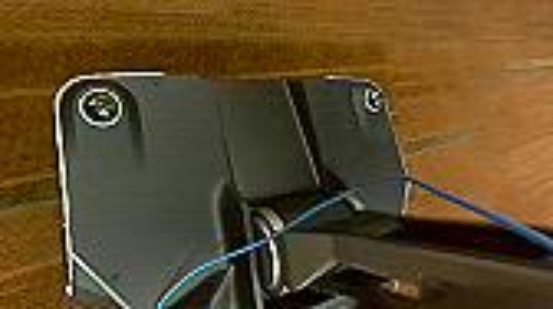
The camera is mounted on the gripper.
Point (x=123, y=208) — depth? Tell me briefly.
16.2 inches, roughly.
I want to know how far point (x=334, y=258) is from the camera. Tell me briefly.
Somewhere near 13.1 inches.
Quick one: depth of point (x=541, y=231)? Tell me briefly.
Somewhere near 9.9 inches.
Where along the depth axis is point (x=4, y=267), counting from the camera? Tell me briefly.
Point (x=4, y=267) sits about 18.9 inches away.
How far from the camera would you say point (x=278, y=284) is? Tell me briefly.
Estimated at 16.1 inches.
What's the range from the camera to point (x=189, y=235)? Tell me briefly.
Approximately 17.2 inches.
What depth does the camera see point (x=199, y=244) at? Tell me briefly.
The depth is 17.2 inches.
